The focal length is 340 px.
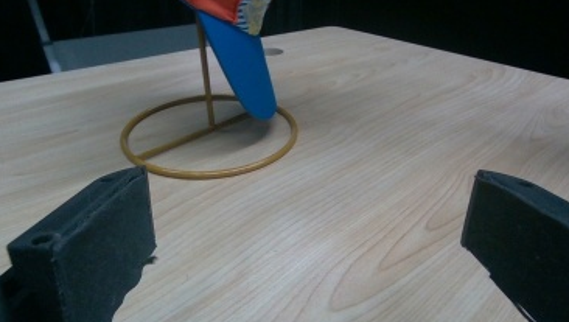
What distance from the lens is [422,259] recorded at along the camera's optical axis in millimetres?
192

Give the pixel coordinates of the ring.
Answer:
(207,175)

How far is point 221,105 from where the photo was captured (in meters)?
0.37

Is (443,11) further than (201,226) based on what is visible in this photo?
Yes

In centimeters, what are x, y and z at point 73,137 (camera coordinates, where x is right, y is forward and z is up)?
(-19.1, 30.1, 2.1)

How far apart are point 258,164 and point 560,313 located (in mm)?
215

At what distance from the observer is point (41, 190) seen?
0.23 meters

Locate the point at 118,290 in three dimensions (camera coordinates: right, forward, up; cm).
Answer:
(-3.7, 7.4, -2.9)

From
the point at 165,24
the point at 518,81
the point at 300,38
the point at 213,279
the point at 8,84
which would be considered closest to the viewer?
the point at 213,279

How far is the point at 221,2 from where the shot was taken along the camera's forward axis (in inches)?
9.27

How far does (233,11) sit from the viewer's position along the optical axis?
0.24 meters

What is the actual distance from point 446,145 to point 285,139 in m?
0.15

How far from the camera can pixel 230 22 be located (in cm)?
24.6

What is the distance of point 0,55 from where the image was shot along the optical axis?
1322 millimetres

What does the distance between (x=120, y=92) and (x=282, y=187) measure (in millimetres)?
265

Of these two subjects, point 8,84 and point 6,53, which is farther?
point 6,53

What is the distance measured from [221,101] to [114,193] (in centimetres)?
31.1

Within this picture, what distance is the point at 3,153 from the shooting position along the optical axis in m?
0.28
